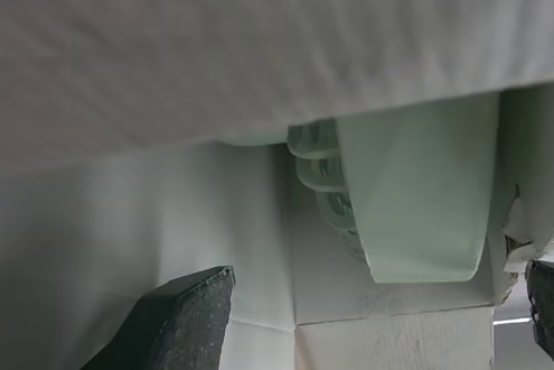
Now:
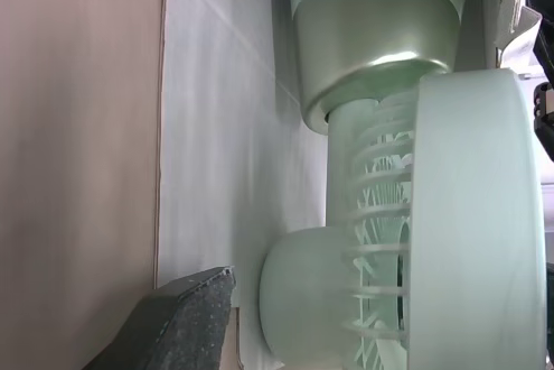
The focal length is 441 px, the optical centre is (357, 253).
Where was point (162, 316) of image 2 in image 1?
on the gripper
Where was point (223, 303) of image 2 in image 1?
on the gripper
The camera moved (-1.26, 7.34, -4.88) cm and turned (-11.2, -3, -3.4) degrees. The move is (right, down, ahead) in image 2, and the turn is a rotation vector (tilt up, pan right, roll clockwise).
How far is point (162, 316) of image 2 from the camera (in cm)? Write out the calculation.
In image 1: it moves with the camera, so can't triangulate
Depth by eye ≈ 7.0 cm
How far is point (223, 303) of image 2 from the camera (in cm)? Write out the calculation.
In image 1: it moves with the camera, so can't triangulate
Depth by eye ≈ 9.3 cm
